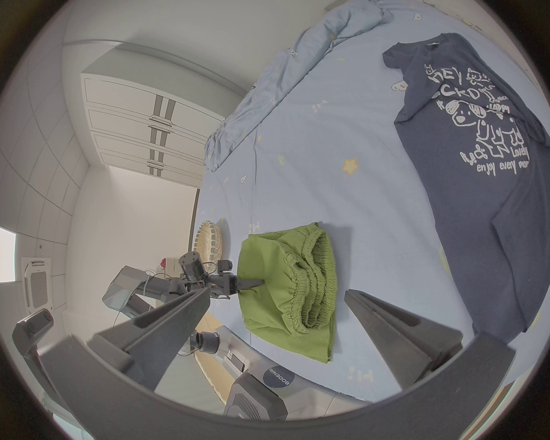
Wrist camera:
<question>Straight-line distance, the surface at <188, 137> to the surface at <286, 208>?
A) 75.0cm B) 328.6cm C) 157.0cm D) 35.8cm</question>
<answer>C)</answer>
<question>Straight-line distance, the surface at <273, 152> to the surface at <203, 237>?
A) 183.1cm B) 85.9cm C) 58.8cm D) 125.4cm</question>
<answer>C)</answer>
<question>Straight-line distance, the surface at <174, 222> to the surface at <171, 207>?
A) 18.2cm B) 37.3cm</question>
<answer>B)</answer>
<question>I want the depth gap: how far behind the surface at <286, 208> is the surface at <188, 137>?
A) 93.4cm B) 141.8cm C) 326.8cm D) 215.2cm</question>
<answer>A)</answer>
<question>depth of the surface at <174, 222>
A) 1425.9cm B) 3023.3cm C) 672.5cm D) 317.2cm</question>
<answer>D)</answer>
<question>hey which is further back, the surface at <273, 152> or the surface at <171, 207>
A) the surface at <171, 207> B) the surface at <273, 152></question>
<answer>A)</answer>
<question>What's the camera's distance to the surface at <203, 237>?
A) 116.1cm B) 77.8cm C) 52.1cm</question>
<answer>B)</answer>
